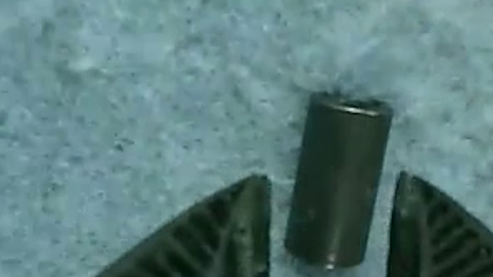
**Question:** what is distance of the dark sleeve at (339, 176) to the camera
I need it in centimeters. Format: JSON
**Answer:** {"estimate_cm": 15}

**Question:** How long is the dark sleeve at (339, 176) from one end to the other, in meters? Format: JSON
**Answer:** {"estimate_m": 0.04}

